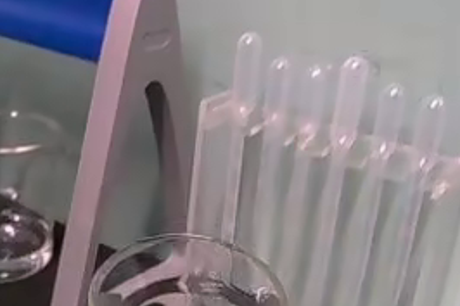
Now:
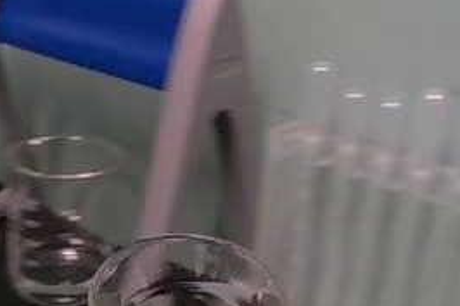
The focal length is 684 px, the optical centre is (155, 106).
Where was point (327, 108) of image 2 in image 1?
[256, 78]
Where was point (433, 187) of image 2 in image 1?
[356, 154]
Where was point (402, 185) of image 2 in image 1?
[326, 153]
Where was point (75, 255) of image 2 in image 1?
[15, 230]
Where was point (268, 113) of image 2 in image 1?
[203, 86]
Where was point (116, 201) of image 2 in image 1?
[54, 175]
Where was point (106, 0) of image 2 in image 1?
out of view
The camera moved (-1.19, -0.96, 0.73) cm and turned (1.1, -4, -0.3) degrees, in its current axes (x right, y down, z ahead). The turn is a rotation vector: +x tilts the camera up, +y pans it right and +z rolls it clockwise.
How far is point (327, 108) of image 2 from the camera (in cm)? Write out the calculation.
Match in image 1: (256, 78)
Lens distortion: small
With the camera's turn undone = (256, 78) rotated by (-1.1, 4, 0.3) degrees = (305, 92)
Disparity in x = 305 − 327 = -22 px
Pixels from centre = 305 − 155 = 150 px
Depth = (focal length × move right − pixels from centre × move ahead) ÷ disparity = (684 × (-1.19) − 150 × 0.73) ÷ (-22) = (-813.96 − 109.5) ÷ (-22) = -923.46 ÷ (-22) = 42.0 cm
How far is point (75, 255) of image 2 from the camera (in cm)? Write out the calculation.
Match in image 1: (15, 230)
Lens distortion: small
With the camera's turn undone = (15, 230) rotated by (-1.1, 4, 0.3) degrees = (63, 241)
Disparity in y = 241 − 255 = -14 px
Pixels from centre = 241 − 106 = 135 px
Depth = (focal length × move down − pixels from centre × move ahead) ÷ disparity = (684 × (-0.96) − 135 × 0.73) ÷ (-14) = (-656.64 − 98.55) ÷ (-14) = -755.19 ÷ (-14) = 53.9 cm
